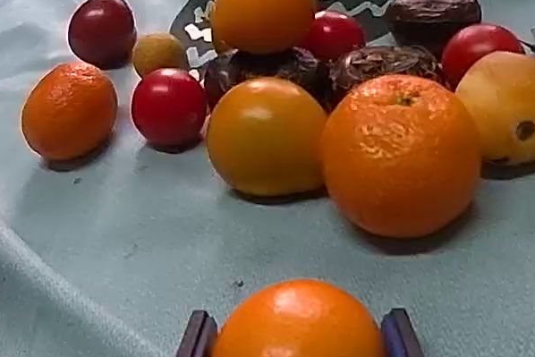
- Ignoring the half of the frame that the red tomato @ 169,106 is in, which half remains to look at, right or left?
= right
- Rotate the picture 90 degrees anticlockwise: which edge, top or bottom, is the dark red plum now closer to?
= bottom
- If the big orange @ 400,154 were packed so it is in the same image column as the red tomato @ 169,106, would that mean pushing it left?
= yes
- In pixel coordinates with the origin at the top-left and y increasing downward, which has the smaller y value: the red tomato @ 169,106 or the dark red plum?
= the dark red plum
- If a detector's box slid from the big orange @ 400,154 onto the dark red plum by mistake, did it slide left or right?
= left
- Does reaching the dark red plum with the camera take a longer move than reaching the yellow-orange fruit @ 267,138?
= yes
